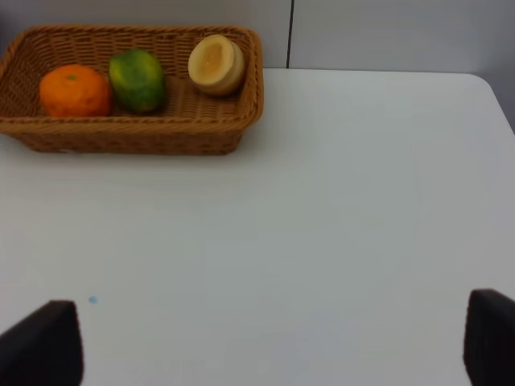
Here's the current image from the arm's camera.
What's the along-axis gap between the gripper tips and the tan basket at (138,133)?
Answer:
Close to 36.2cm.
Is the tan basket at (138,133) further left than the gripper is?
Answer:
Yes
